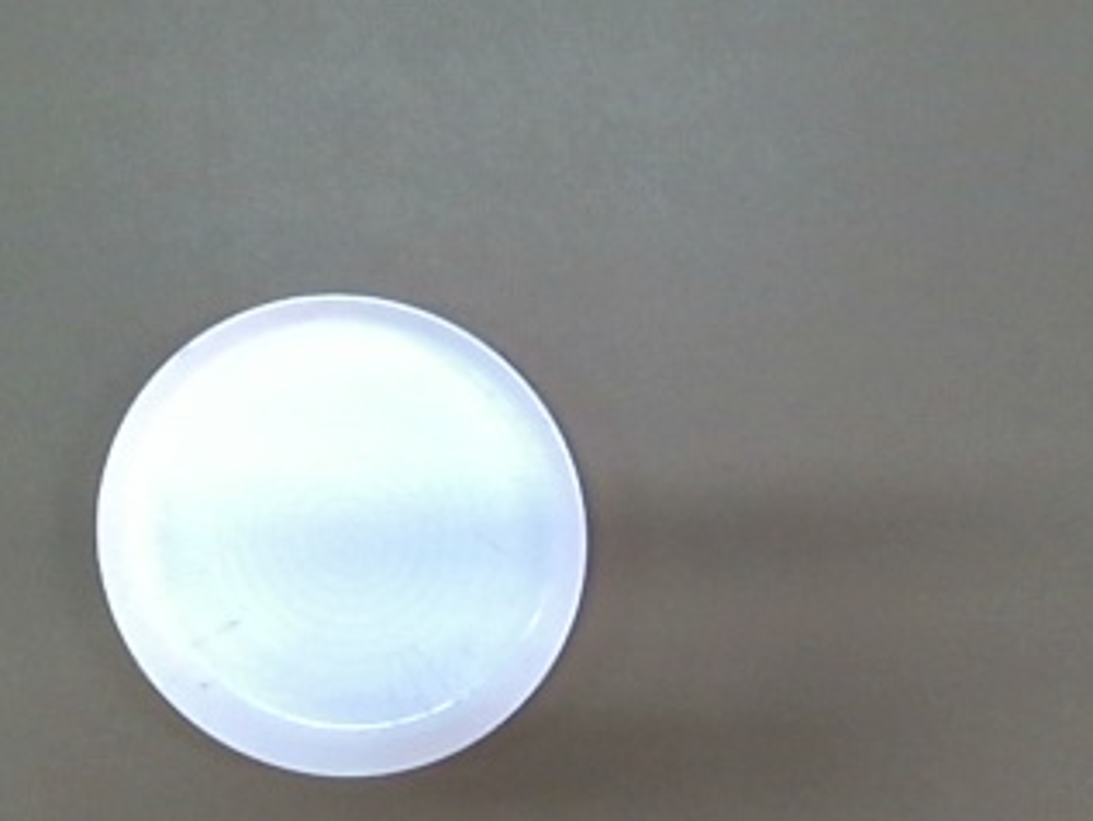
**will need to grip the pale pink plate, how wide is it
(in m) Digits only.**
0.185

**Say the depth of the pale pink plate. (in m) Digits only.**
0.521

